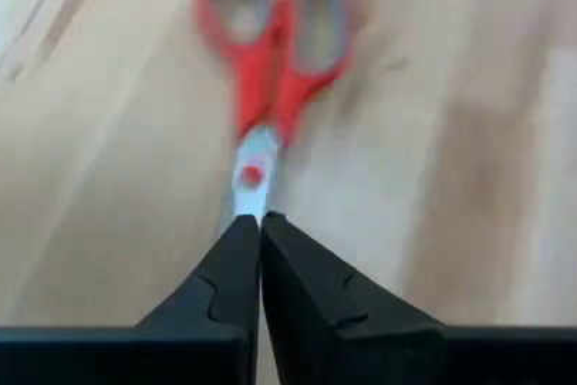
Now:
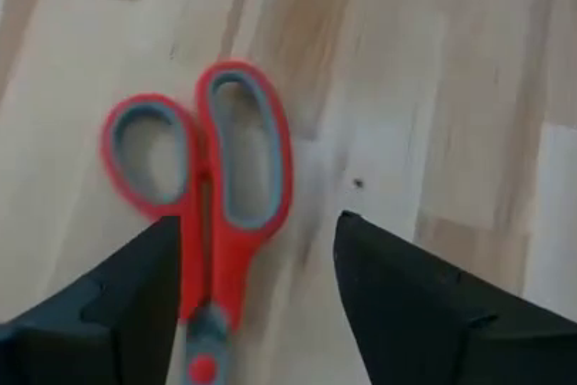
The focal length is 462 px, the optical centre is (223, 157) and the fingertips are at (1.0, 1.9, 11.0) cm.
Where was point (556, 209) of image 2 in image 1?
[562, 110]
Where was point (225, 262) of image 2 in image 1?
[284, 90]
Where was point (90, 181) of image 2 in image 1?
[178, 26]
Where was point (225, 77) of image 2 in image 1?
out of view
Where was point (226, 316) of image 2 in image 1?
[280, 136]
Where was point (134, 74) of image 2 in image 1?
out of view
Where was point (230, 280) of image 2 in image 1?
[287, 106]
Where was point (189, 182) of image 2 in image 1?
[265, 33]
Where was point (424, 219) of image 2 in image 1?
[450, 100]
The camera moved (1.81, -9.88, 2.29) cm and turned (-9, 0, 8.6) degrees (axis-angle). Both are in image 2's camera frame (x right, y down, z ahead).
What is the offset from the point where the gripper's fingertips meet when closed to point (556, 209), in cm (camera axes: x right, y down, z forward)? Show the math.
Same point in image 1: (562, 110)
Lens distortion: small
Without the rotation = (562, 110) rotated by (9, 0, -8.6) degrees = (558, -18)
Parallax in y = -18 - 209 = -227 px
Pixels from centre = -18 - 157 = -175 px
Depth = (focal length * move down - pixels from centre * move ahead) / parallax = (462 * (-9.88) - (-175) * 2.29) / (-227) = (-4564.56 - (-400.75)) / (-227) = -4163.81 / (-227) = 18.3 cm
Right of the camera: about 13.4 cm
Down from the camera: about 2.1 cm
Offset = (right, down, depth) - fingertips = (13.4, 2.1, 18.3) - (1.0, 1.9, 11.0) = (12.4, 0.2, 7.3) cm
Between the fingers? no
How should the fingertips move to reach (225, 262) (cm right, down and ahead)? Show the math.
Same point in image 1: (284, 90)
Lens distortion: small
Without the rotation = (284, 90) rotated by (9, 0, -8.6) degrees = (270, 5)
Parallax in y = 5 - 262 = -257 px
Pixels from centre = 5 - 157 = -152 px
Depth = (focal length * move down - pixels from centre * move ahead) / parallax = (462 * (-9.88) - (-152) * 2.29) / (-257) = (-4564.56 - (-348.08)) / (-257) = -4216.48 / (-257) = 16.4 cm
Right of the camera = (x - centre x) * depth / focal length = (225 - 223) * 16.4 / 462 = 0.1 cm
Down from the camera = (y - centre y) * depth / focal length = (262 - 157) * 16.4 / 462 = 3.7 cm
Offset = (right, down, depth) - fingertips = (0.1, 3.7, 16.4) - (1.0, 1.9, 11.0) = (-0.9, 1.8, 5.4) cm
Between the fingers? no
